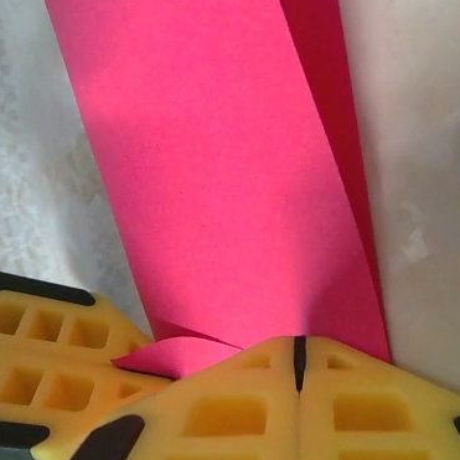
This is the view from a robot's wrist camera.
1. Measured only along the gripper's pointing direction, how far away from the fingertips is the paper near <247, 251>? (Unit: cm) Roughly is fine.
2 cm
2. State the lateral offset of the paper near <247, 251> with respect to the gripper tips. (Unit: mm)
left: 12 mm
